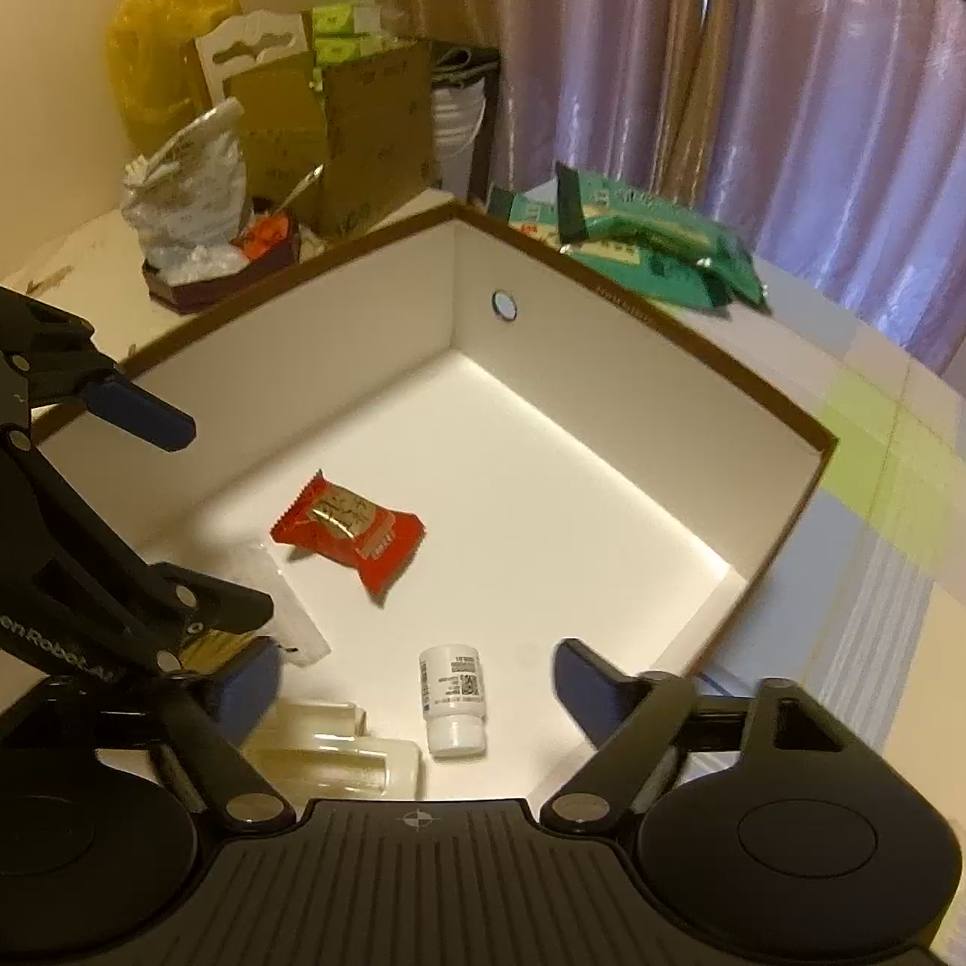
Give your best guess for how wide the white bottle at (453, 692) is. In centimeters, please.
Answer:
2.6 cm
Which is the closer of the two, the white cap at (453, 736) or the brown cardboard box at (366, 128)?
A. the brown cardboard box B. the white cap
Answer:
B. the white cap
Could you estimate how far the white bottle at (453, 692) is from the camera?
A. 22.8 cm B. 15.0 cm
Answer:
A. 22.8 cm
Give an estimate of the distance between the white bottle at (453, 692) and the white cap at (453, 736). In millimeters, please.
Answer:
19 mm
